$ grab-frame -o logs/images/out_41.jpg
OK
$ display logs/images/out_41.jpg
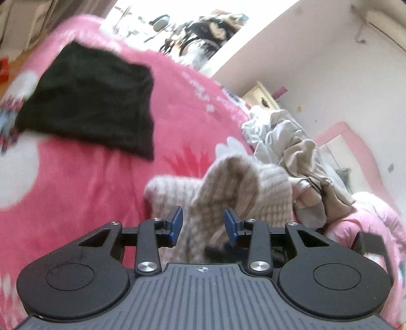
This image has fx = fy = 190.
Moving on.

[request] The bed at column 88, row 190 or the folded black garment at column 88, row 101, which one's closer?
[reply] the bed
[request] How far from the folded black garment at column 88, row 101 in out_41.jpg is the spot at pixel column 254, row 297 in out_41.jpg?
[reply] around 31.9cm
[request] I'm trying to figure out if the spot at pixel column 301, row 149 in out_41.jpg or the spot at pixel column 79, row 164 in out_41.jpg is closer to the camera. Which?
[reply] the spot at pixel column 79, row 164 in out_41.jpg
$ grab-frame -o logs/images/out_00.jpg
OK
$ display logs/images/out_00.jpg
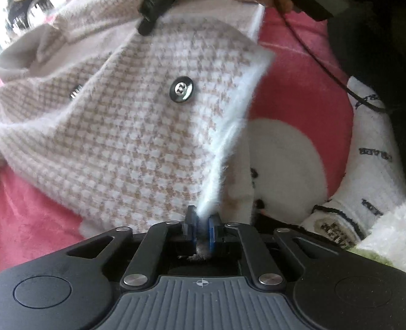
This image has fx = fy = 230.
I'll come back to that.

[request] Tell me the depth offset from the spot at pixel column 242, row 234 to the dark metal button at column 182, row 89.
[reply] around 8.7cm
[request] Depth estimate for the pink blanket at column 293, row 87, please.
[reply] around 19.8cm
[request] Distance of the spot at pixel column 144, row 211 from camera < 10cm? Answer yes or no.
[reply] no
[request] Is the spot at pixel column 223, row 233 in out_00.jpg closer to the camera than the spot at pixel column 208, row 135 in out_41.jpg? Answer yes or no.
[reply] yes
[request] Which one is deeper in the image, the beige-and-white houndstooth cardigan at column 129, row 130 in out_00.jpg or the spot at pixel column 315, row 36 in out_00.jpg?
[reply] the spot at pixel column 315, row 36 in out_00.jpg
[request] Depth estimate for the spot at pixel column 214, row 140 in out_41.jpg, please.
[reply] around 50.4cm
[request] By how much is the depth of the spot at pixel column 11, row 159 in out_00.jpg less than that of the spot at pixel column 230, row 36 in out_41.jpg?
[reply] 143.8cm
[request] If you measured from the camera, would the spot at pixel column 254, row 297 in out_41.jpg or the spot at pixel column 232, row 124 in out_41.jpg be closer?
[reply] the spot at pixel column 254, row 297 in out_41.jpg
